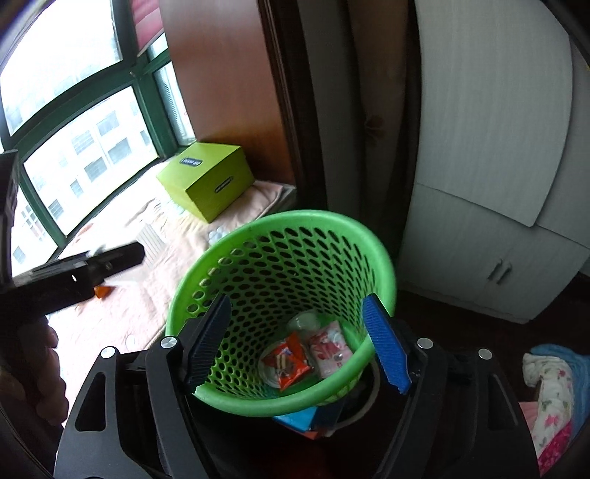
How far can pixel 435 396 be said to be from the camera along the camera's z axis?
46 millimetres

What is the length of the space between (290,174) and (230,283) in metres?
0.231

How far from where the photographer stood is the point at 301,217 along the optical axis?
1.049 ft

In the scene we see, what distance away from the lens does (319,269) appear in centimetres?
36.5

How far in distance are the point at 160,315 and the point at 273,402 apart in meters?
0.228

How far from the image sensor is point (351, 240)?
27.3cm

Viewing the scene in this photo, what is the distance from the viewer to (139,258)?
138 millimetres

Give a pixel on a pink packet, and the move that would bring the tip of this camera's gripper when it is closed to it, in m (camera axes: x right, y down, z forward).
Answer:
(330,348), offset (0.059, 0.162, 0.242)

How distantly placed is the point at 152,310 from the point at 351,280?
310 mm

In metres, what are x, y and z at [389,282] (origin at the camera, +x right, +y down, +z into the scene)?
(0.083, 0.040, 0.190)

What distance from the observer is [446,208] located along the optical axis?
500 millimetres

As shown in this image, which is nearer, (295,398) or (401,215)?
(295,398)

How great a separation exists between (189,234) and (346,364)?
1.179 ft

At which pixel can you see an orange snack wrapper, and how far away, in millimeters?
(290, 359), 327 millimeters

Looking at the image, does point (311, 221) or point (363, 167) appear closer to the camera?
point (311, 221)

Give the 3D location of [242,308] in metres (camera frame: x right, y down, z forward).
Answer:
(-0.093, 0.120, 0.367)

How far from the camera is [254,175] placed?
0.490 m

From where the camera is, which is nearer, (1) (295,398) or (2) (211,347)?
(2) (211,347)

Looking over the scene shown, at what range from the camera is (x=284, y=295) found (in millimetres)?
411
